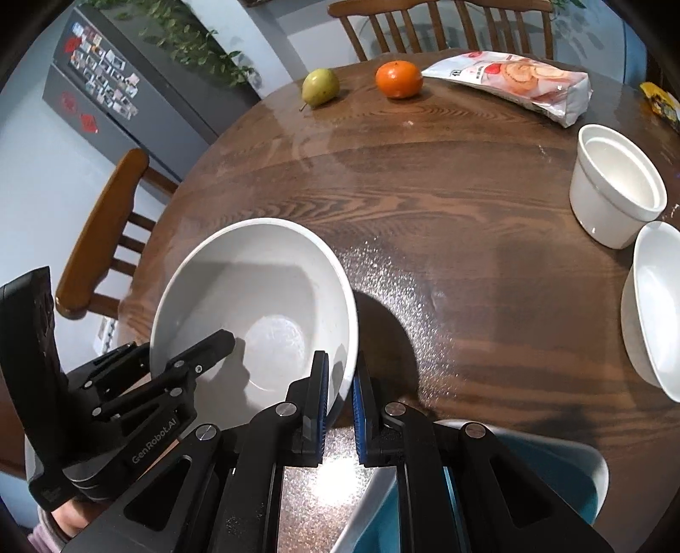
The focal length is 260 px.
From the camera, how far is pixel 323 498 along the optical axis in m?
0.136

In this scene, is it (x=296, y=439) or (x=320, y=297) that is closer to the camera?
(x=296, y=439)

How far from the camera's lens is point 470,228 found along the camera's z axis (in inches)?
6.75

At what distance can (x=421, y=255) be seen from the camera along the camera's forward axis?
0.587 feet

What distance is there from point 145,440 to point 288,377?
10.1 cm

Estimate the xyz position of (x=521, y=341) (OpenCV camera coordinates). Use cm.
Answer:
(11.3, 3.1, 13.0)

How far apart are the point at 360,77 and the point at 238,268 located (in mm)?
410

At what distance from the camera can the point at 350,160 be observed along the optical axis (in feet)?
0.817

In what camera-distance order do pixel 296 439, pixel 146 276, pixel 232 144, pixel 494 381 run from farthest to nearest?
pixel 232 144 > pixel 146 276 > pixel 494 381 > pixel 296 439

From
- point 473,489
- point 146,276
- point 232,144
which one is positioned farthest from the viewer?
point 232,144

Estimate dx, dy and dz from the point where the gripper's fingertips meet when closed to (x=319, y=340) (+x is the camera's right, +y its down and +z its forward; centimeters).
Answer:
(-1.2, -0.7, 2.7)

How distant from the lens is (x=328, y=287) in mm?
139

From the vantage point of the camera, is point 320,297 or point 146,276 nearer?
point 320,297

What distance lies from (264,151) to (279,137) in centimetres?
3.3

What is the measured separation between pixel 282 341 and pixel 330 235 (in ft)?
0.324

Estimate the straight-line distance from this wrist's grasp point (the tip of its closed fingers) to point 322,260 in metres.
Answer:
0.052

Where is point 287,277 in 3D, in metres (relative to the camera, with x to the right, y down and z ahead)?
(-0.031, -0.008, 0.157)

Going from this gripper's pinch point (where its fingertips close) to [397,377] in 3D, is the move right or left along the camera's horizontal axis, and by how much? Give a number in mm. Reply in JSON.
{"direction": "right", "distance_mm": 36}

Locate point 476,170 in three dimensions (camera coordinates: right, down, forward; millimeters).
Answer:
(120, -105, 187)

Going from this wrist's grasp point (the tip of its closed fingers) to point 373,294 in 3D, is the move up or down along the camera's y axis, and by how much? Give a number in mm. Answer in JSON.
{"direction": "up", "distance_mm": 34}

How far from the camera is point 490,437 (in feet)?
0.199

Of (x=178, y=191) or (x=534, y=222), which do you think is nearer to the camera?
(x=534, y=222)

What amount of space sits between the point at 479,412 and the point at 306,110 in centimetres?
44.3

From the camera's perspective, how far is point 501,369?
0.130 m

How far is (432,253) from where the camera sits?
0.578 ft

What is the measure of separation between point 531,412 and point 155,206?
2067mm

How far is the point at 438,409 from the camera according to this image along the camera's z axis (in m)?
0.136
